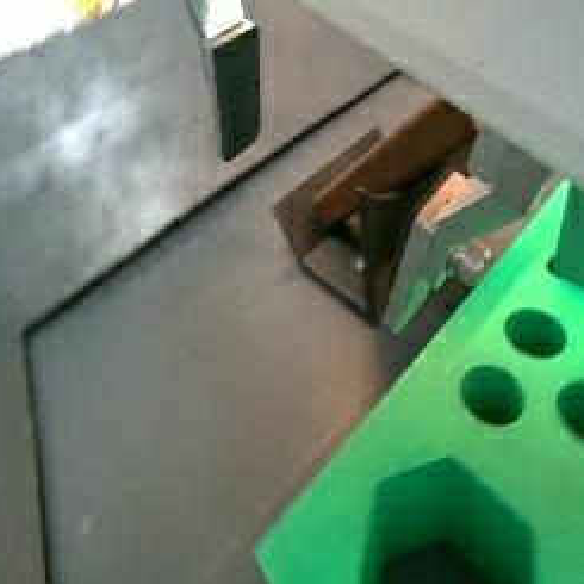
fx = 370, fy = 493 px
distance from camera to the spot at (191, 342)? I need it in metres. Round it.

0.28

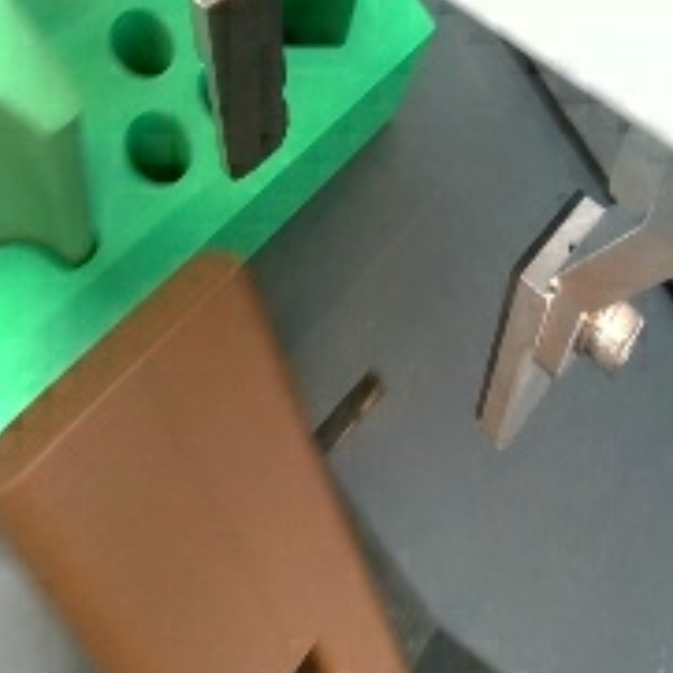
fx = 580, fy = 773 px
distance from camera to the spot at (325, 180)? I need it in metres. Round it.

0.27

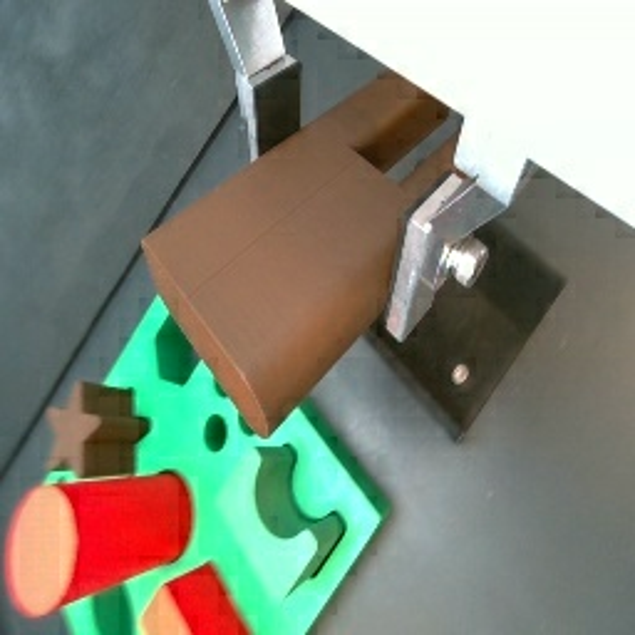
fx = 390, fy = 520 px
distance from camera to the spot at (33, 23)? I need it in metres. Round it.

0.34

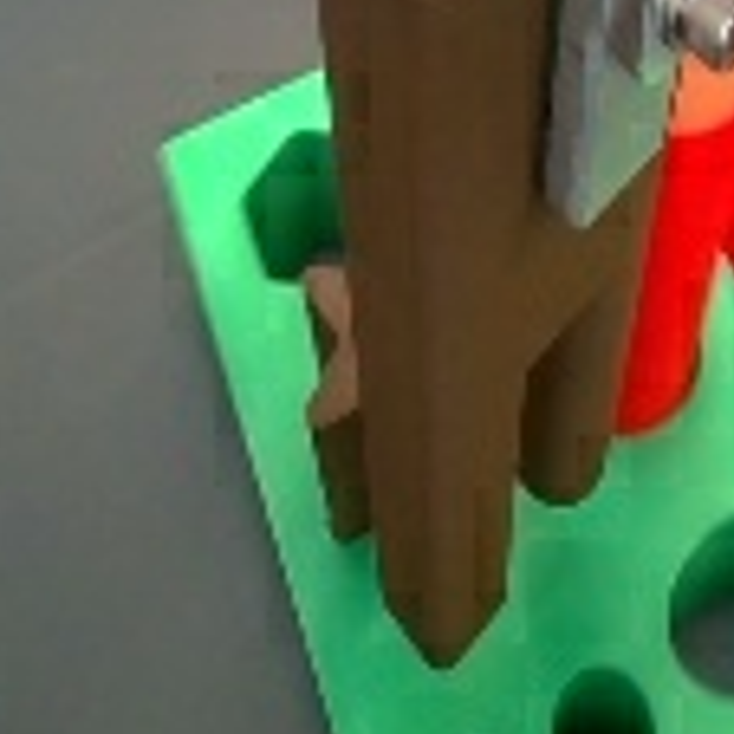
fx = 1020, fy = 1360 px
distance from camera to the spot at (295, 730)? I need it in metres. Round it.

0.32

